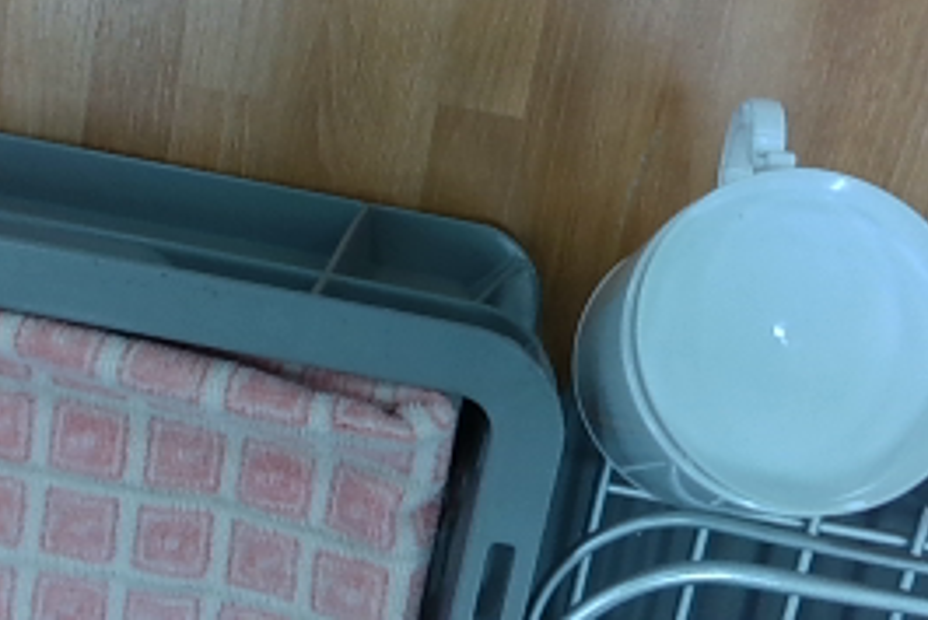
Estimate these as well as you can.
To place the pale rounded white cup at the red-and-white checked cloth seen at 96,474, which direction across the image would it travel, left or right?

left

Is the width of the pale rounded white cup shorter than 0.2 m?

yes

Should the red-and-white checked cloth seen at 96,474 go down or up in the frame in order to reach the pale rounded white cup?

up

